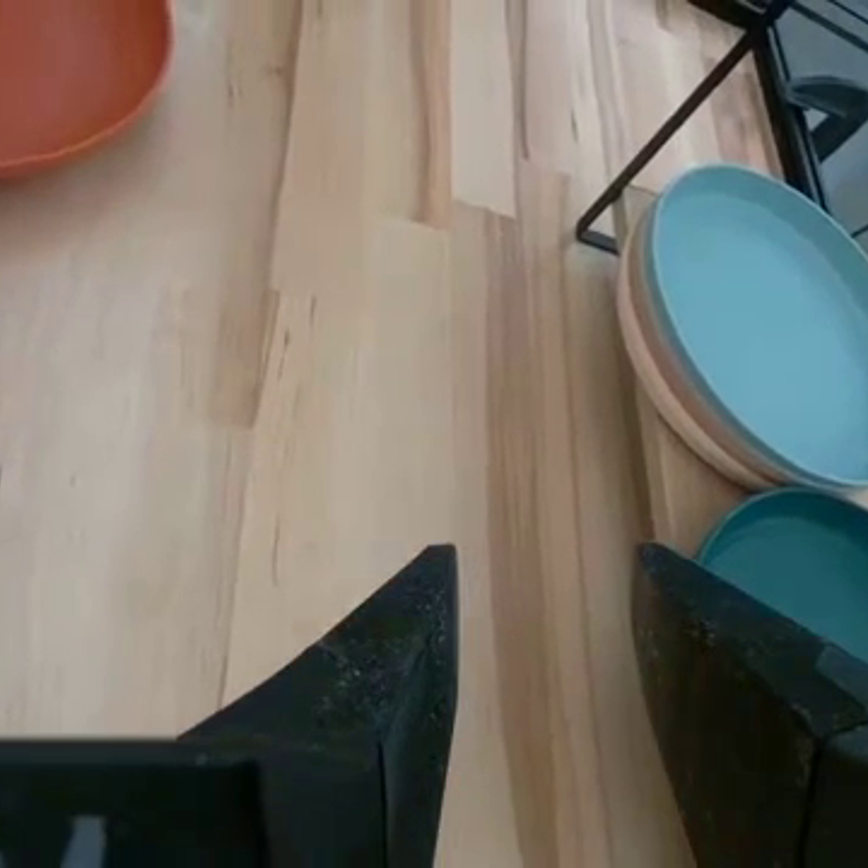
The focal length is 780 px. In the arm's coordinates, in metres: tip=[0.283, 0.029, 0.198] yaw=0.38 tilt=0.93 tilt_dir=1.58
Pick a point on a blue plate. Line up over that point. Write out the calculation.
Blue plate: pixel (782, 317)
Where the gripper would land: (243, 746)
Gap right in the image ~ 0.262 m
Gap up in the image ~ 0.241 m
Image right, in the arm's axes = (cos(yaw), sin(yaw)) = (cos(0.38), sin(0.38)) = (0.929, 0.371)
Image up, in the arm's axes = (-sin(yaw), cos(yaw)) = (-0.371, 0.929)
Move = gap right * image right + gap up * image up = 0.262 * (0.929, 0.371) + 0.241 * (-0.371, 0.929) = (0.154, 0.321) m
Target = tip + move = (0.283, 0.029) + (0.154, 0.321) = (0.437, 0.350) m
Distance to move = sqrt(0.154**2 + 0.321**2) = 0.356 m
Lined up before the move (within 0.02 m)? 0.356 >= 0.02, so no
